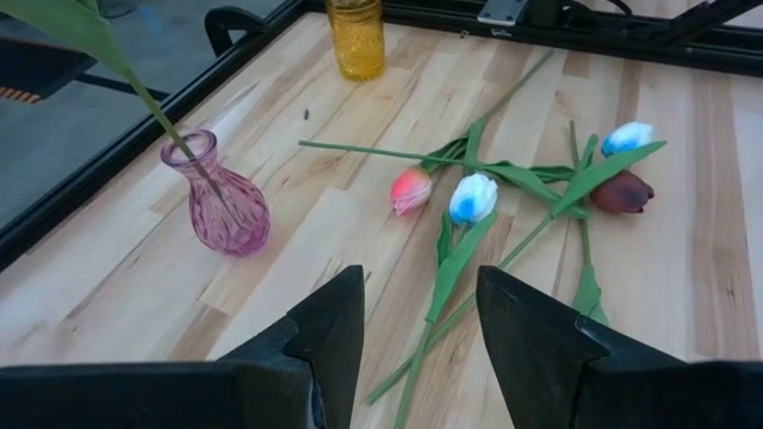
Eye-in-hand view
> Which object has the larger distance to the gripper's fingertips, the leaf @ [451, 267] or the purple vase @ [229, 218]? Return JSON.
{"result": "purple vase"}
> Which lies at a greater distance from the gripper's fingertips, the white tulip @ [475, 196] or the dark red tulip @ [624, 194]? Return JSON.
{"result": "dark red tulip"}
> Is it at most 0.07 metres in a straight line from the gripper's fingertips to the thin green tulip stem @ [409, 391]? Return JSON.
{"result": false}
